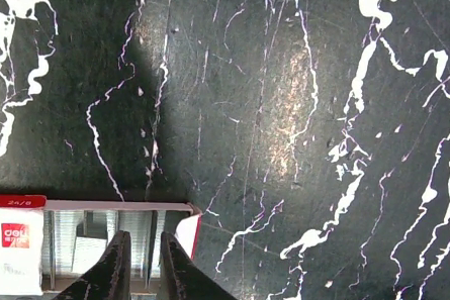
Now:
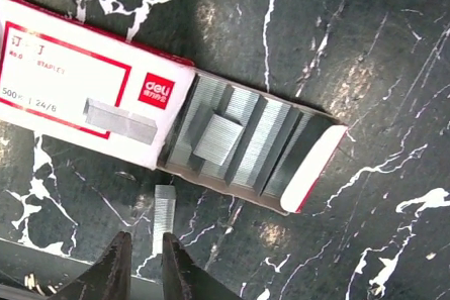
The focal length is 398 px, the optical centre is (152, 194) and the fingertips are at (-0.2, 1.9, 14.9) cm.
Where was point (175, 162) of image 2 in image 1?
[60, 282]
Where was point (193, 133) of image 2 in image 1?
[67, 255]
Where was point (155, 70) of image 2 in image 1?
[7, 219]
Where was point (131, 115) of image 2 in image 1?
[2, 260]
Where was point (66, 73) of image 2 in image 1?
out of view
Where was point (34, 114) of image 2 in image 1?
out of view
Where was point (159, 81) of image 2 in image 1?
[14, 227]
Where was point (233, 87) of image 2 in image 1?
[86, 210]
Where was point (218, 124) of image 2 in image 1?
[84, 244]
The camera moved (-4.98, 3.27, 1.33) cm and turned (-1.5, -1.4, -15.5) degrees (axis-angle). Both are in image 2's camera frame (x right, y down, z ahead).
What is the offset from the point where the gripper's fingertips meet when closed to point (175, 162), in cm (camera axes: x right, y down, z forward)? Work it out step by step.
Same point in image 1: (60, 282)
Lens distortion: small
With the camera's turn undone = (60, 282) rotated by (1.5, 1.4, 15.5) degrees = (52, 245)
Disparity in x = 52 - 175 = -123 px
Pixels from centre = 52 - 152 = -100 px
Depth = (focal length * move right - pixels from centre * move ahead) / disparity = (398 * (-4.98) - (-100) * 1.33) / (-123) = (-1982.04 - (-133)) / (-123) = -1849.04 / (-123) = 15.0 cm
Right of the camera = (x - centre x) * depth / focal length = (175 - 152) * 15.0 / 398 = 0.9 cm
Down from the camera = (y - centre y) * depth / focal length = (162 - 194) * 15.0 / 398 = -1.2 cm
Offset = (right, down, depth) - fingertips = (0.9, -1.2, 15.0) - (-0.2, 1.9, 14.9) = (1.1, -3.1, 0.1) cm
Between the fingers? no
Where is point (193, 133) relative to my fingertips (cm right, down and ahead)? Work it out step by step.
Same point in image 1: (67, 255)
Lens distortion: small
With the camera's turn undone = (67, 255) rotated by (1.5, 1.4, 15.5) degrees = (66, 221)
Disparity in x = 66 - 193 = -127 px
Pixels from centre = 66 - 152 = -86 px
Depth = (focal length * move right - pixels from centre * move ahead) / disparity = (398 * (-4.98) - (-86) * 1.33) / (-127) = (-1982.04 - (-114.38)) / (-127) = -1867.66 / (-127) = 14.7 cm
Right of the camera = (x - centre x) * depth / focal length = (193 - 152) * 14.7 / 398 = 1.5 cm
Down from the camera = (y - centre y) * depth / focal length = (133 - 194) * 14.7 / 398 = -2.3 cm
Offset = (right, down, depth) - fingertips = (1.5, -2.3, 14.7) - (-0.2, 1.9, 14.9) = (1.7, -4.2, -0.2) cm
Between the fingers? no
